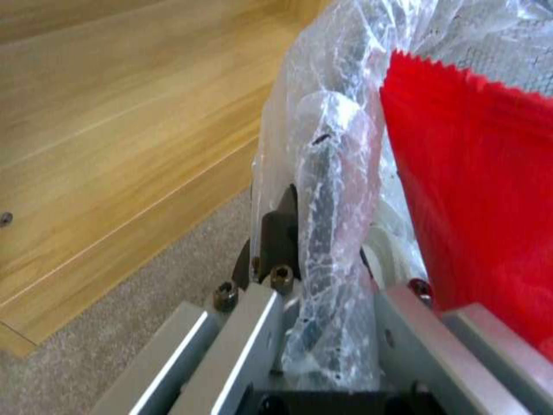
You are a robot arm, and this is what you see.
[request] Which object lies further away from the lens, point (x=90, y=309) or point (x=218, y=240)? Answer in JSON.
[reply] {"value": "point (x=218, y=240)"}
[request] Which object lies further away from the lens, point (x=272, y=276) or point (x=194, y=249)? Answer in JSON.
[reply] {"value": "point (x=194, y=249)"}
[request] Point (x=150, y=52) — depth in inches? Answer in JSON.
[reply] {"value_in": 15.7}
[request] How far back from the lens is point (x=212, y=237) in inches? Answer in JSON.
[reply] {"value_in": 14.9}
[request] What's the camera depth reading for point (x=75, y=75) in inches? Answer in JSON.
[reply] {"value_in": 13.7}
